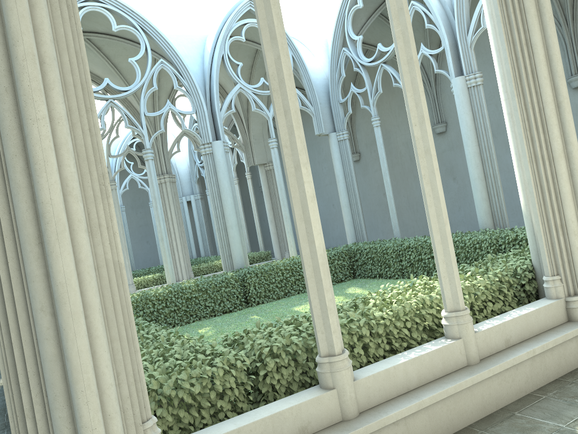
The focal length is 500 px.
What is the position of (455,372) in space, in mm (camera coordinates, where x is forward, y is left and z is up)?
(4011, -1332, -1246)

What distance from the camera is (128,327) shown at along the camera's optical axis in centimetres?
289

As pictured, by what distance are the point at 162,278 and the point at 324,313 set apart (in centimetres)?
1371

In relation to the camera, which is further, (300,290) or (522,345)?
(300,290)

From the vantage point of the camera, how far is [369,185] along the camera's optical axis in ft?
65.6

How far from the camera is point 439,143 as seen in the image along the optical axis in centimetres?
1658

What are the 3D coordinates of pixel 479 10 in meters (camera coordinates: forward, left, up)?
(9.78, -3.72, 4.03)

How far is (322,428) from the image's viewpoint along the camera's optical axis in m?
3.39

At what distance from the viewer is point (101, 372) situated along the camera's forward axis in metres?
2.63

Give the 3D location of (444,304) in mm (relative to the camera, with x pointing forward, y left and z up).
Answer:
(4198, -1304, -736)

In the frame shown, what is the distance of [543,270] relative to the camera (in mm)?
5003

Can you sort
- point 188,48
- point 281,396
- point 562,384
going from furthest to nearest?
point 188,48 → point 562,384 → point 281,396

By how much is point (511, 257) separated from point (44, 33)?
5.18 meters

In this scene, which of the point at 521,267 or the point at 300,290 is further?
the point at 300,290

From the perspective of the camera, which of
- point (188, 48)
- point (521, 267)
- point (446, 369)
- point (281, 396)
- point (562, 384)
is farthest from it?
point (188, 48)

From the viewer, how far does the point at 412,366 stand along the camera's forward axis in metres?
3.83

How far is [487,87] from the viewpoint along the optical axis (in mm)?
14682

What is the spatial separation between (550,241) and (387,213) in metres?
14.5

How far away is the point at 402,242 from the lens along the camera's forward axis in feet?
36.5

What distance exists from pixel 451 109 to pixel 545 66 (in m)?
11.6

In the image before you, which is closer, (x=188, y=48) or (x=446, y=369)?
(x=446, y=369)

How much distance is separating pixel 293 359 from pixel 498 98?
507 inches

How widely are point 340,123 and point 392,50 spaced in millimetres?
2733
